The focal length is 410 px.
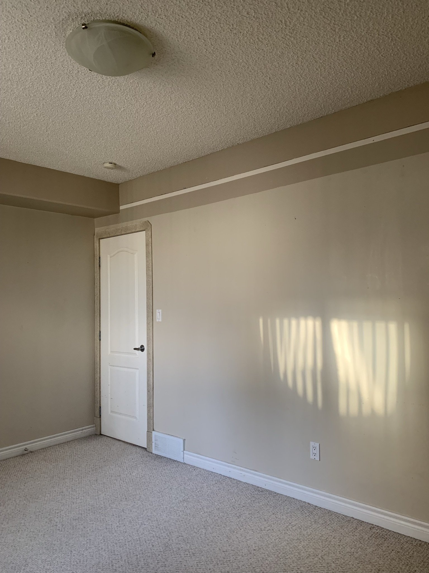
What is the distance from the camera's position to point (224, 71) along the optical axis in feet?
7.30

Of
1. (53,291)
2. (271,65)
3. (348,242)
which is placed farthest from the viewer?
(53,291)

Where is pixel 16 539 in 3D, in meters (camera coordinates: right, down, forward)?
(-1.21, 1.54, 2.49)

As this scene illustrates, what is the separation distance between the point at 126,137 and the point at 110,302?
1909 mm

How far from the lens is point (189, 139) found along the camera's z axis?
3.20 metres

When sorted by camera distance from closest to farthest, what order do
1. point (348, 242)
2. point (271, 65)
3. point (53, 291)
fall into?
point (271, 65), point (348, 242), point (53, 291)

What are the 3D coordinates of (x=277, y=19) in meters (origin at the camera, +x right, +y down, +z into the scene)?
(0.28, -1.19, 1.81)

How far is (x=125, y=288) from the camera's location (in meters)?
4.27

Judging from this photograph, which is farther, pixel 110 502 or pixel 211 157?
pixel 211 157

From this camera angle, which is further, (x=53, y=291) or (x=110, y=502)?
(x=53, y=291)

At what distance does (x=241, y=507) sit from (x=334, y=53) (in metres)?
2.85

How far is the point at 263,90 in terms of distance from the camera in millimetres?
2451

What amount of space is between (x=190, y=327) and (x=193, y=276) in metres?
0.46

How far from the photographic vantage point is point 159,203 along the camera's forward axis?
3.93 meters

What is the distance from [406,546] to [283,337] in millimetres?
1434

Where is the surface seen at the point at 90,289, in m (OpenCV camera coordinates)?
(-1.39, 0.04, 4.55)

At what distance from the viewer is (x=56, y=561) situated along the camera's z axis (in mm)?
2268

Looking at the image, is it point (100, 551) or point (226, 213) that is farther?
point (226, 213)

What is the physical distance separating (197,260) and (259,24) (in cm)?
203

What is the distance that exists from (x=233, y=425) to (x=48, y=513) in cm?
146

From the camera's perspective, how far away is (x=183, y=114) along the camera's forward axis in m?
2.74

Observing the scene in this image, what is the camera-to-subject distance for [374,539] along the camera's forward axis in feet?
7.91

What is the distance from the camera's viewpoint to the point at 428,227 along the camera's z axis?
7.88 feet
